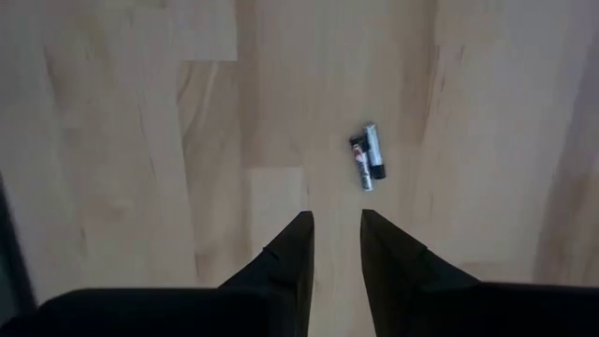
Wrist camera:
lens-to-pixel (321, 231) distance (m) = 0.26
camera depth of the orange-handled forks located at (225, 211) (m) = Not in the image
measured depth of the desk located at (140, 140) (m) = 0.23
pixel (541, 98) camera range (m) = 0.22
